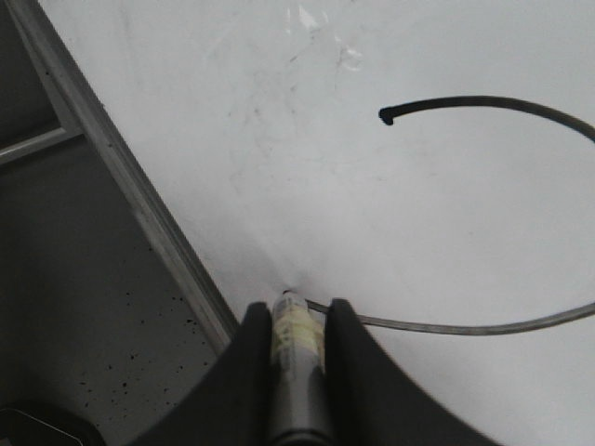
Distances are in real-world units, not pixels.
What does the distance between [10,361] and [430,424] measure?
40.82 inches

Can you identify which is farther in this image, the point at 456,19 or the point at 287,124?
the point at 287,124

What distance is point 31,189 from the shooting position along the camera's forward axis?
0.94 meters

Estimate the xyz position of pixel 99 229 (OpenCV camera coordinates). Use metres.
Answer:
(-0.404, 0.033, 0.919)

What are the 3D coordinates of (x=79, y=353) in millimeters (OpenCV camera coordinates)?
(-434, 274, 899)

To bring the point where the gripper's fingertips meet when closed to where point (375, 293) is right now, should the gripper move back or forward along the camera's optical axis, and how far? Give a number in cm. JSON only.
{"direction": "forward", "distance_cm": 5.9}

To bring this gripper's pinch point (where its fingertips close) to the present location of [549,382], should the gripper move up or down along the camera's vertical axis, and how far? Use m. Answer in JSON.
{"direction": "down", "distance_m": 0.023}

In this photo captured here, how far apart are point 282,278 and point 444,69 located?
10.4cm

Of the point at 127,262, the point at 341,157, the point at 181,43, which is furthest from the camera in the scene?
the point at 127,262

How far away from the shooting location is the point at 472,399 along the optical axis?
16.1 centimetres

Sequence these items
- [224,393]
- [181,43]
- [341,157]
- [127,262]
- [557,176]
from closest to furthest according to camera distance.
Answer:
[224,393] → [557,176] → [341,157] → [181,43] → [127,262]

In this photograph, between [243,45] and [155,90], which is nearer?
[243,45]

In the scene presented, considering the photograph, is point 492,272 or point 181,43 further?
point 181,43

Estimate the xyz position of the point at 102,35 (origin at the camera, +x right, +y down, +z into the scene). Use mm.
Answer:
(-102, -91, 236)

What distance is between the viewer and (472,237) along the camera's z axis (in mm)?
158

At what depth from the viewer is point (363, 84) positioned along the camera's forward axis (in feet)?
0.57

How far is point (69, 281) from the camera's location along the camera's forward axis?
0.92 m

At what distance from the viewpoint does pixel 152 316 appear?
876 mm

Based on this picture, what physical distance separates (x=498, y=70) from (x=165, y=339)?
0.84 metres

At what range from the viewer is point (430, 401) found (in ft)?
0.24

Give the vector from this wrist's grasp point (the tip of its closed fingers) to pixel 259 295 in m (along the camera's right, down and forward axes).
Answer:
(-0.019, 0.005, 0.084)

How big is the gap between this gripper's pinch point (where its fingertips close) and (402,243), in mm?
67

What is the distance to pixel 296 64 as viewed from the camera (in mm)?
186

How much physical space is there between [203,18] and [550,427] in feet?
0.69

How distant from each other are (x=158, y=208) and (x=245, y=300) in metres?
0.07

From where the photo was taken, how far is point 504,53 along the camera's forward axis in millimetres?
151

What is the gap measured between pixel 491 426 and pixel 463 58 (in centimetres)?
12.7
